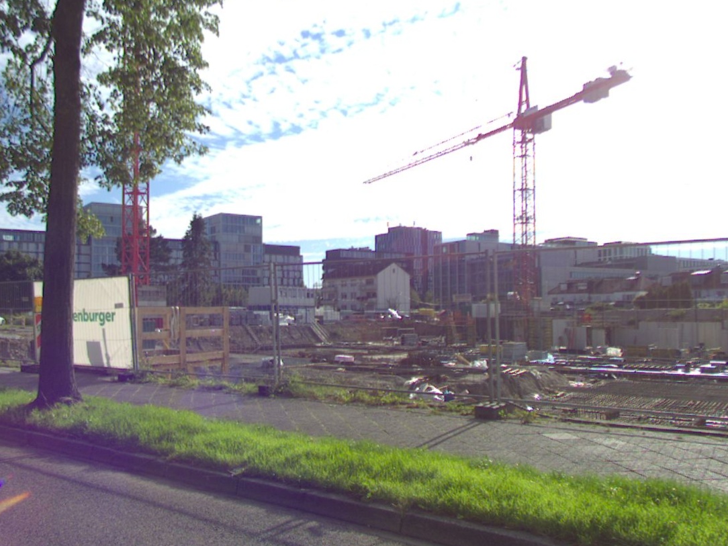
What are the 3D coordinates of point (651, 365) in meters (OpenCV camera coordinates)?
(20.41, 6.53, 52.91)

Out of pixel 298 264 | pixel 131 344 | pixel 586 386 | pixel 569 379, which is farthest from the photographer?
pixel 569 379

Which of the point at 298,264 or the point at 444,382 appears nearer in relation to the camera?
the point at 298,264

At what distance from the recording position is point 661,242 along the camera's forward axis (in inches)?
300

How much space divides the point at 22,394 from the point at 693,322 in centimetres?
8013

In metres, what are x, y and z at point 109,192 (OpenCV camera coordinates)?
(-4.12, -1.28, 10.36)

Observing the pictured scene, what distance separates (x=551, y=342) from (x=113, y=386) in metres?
65.6

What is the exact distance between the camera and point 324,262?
983 cm

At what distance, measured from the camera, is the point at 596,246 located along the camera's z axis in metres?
7.93

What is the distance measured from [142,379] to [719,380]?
1718 inches

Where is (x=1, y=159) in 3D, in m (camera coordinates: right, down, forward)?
(-5.40, -1.66, 9.28)

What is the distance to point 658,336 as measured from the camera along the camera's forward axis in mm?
76362

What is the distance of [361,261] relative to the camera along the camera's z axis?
9.50 metres

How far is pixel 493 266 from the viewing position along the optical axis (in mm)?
8688

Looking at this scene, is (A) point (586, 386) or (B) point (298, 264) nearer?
(B) point (298, 264)

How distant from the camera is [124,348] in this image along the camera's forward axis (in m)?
12.2

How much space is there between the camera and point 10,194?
33.0 ft

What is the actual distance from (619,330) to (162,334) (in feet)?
239

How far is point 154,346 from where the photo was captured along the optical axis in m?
13.8

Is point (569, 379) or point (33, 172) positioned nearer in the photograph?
point (33, 172)

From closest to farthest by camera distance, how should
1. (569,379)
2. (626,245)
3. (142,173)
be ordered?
(626,245)
(142,173)
(569,379)

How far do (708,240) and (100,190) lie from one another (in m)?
8.14

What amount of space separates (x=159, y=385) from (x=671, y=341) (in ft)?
195
